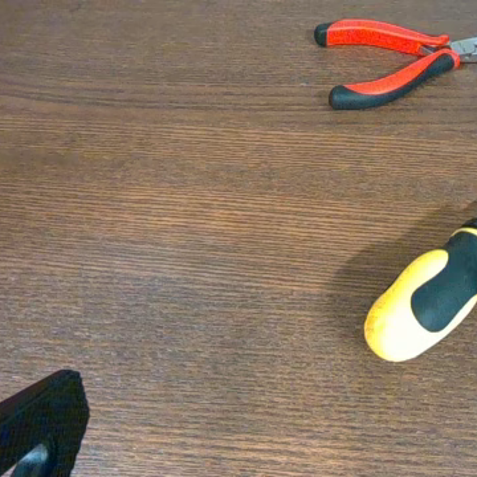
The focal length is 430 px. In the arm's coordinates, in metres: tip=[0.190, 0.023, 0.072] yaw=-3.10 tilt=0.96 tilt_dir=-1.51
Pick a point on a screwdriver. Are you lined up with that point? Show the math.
Screwdriver: pixel (429, 298)
Spot straight below the gripper: (296, 429)
Offset right in the image ~ 0.052 m
Offset up in the image ~ 0.043 m
Image right, in the arm's axes = (cos(yaw), sin(yaw)) = (cos(-3.10), sin(-3.10)) = (-0.999, -0.042)
Image up, in the arm's axes = (-sin(yaw), cos(yaw)) = (0.042, -0.999)
Move = offset right * image right + offset up * image up = 0.052 * (-0.999, -0.042) + 0.043 * (0.042, -0.999) = (-0.050, -0.045) m
Goal = tip + move = (0.190, 0.023) + (-0.050, -0.045) = (0.140, -0.022) m
Distance to move = sqrt((-0.050)**2 + (-0.045)**2) = 0.067 m
Lined up (within 0.02 m)? 0.067 >= 0.02, so no
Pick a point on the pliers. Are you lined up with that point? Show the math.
Pliers: pixel (441, 52)
Spot straight below the gripper: (296, 429)
Offset right in the image ~ 0.086 m
Offset up in the image ~ 0.203 m
Image right, in the arm's axes = (cos(yaw), sin(yaw)) = (cos(-3.10), sin(-3.10)) = (-0.999, -0.042)
Image up, in the arm's axes = (-sin(yaw), cos(yaw)) = (0.042, -0.999)
Move = offset right * image right + offset up * image up = 0.086 * (-0.999, -0.042) + 0.203 * (0.042, -0.999) = (-0.077, -0.206) m
Goal = tip + move = (0.190, 0.023) + (-0.077, -0.206) = (0.113, -0.183) m
Distance to move = sqrt((-0.077)**2 + (-0.206)**2) = 0.220 m
Lined up (within 0.02 m)? 0.220 >= 0.02, so no
